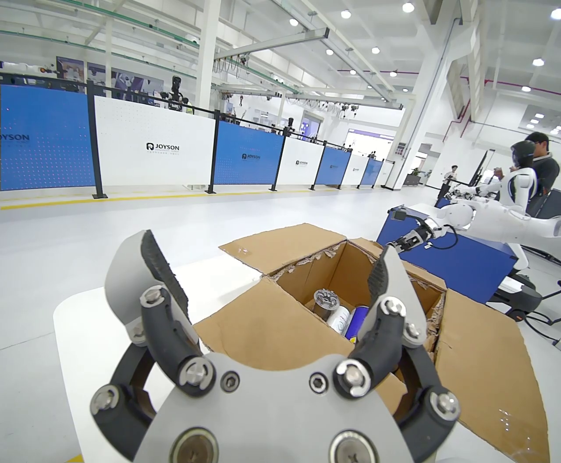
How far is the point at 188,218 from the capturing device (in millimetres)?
2360

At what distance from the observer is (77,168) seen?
81.39 inches

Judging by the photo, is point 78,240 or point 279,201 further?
point 279,201

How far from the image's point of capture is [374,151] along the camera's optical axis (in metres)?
8.03

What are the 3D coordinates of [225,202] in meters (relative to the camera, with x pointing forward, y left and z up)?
(3.090, 0.704, 0.507)

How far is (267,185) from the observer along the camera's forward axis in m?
4.30

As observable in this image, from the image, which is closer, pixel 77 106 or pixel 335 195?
pixel 77 106

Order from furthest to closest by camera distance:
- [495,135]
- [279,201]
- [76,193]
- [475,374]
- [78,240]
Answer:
[495,135] > [279,201] > [76,193] > [78,240] > [475,374]

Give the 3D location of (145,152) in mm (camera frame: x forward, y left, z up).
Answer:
(2433, 1516, 1008)

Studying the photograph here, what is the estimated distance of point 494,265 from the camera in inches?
37.50

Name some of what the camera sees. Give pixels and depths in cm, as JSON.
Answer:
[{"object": "blue-and-white partition fence", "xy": [176, 149], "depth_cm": 266.0}]

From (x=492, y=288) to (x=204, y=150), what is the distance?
10.509 ft

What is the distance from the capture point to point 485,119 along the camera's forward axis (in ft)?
25.59

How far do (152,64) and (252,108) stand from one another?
3817 millimetres

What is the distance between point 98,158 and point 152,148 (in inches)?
22.44

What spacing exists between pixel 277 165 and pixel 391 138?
20.241 feet

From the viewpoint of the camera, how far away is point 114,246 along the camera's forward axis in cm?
160.9

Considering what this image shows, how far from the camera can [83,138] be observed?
198.6 cm
